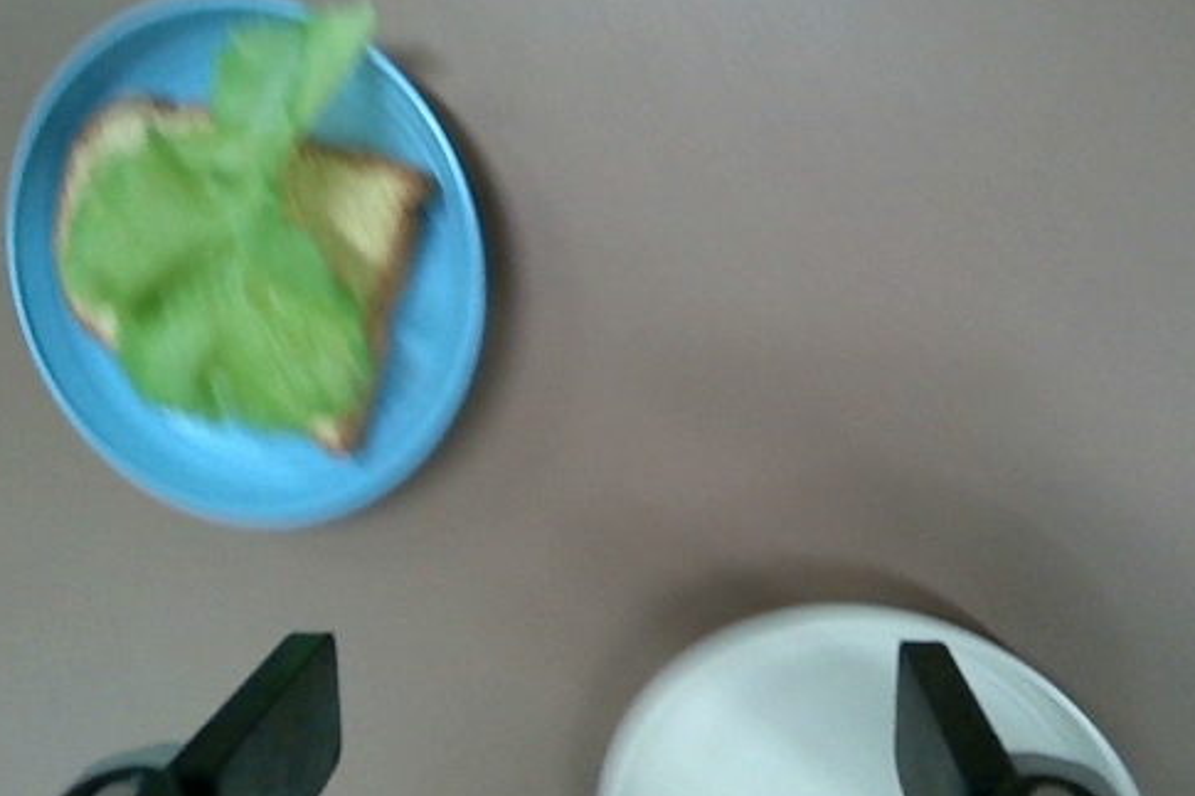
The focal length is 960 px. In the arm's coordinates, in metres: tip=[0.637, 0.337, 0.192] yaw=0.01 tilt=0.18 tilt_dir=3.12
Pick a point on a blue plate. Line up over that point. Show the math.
Blue plate: at (432, 365)
Going straight down, the gripper lands at: (747, 420)
Gap right in the picture ≈ -0.118 m
Gap up in the picture ≈ 0.019 m
Picture right, in the arm's axes = (cos(yaw), sin(yaw)) = (cos(0.01), sin(0.01)) = (1.000, 0.010)
Picture up, in the arm's axes = (-sin(yaw), cos(yaw)) = (-0.010, 1.000)
Move = gap right * picture right + gap up * picture up = -0.118 * (1.000, 0.010) + 0.019 * (-0.010, 1.000) = (-0.118, 0.018) m
Target = tip + move = (0.637, 0.337) + (-0.118, 0.018) = (0.519, 0.355) m
Length of the move = sqrt((-0.118)^2 + 0.018^2) = 0.119 m
Lined up to begin with (within 0.02 m)? 0.119 >= 0.02, so no
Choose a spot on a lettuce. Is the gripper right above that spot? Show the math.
Lettuce: at (215, 250)
Going straight down, the gripper lands at: (747, 420)
Gap right in the picture ≈ -0.185 m
Gap up in the picture ≈ 0.064 m
Picture right, in the arm's axes = (cos(yaw), sin(yaw)) = (cos(0.01), sin(0.01)) = (1.000, 0.010)
Picture up, in the arm's axes = (-sin(yaw), cos(yaw)) = (-0.010, 1.000)
Move = gap right * picture right + gap up * picture up = -0.185 * (1.000, 0.010) + 0.064 * (-0.010, 1.000) = (-0.186, 0.062) m
Target = tip + move = (0.637, 0.337) + (-0.186, 0.062) = (0.451, 0.399) m
Length of the move = sqrt((-0.186)^2 + 0.062^2) = 0.196 m
Lined up (within 0.02 m)? 0.196 >= 0.02, so no
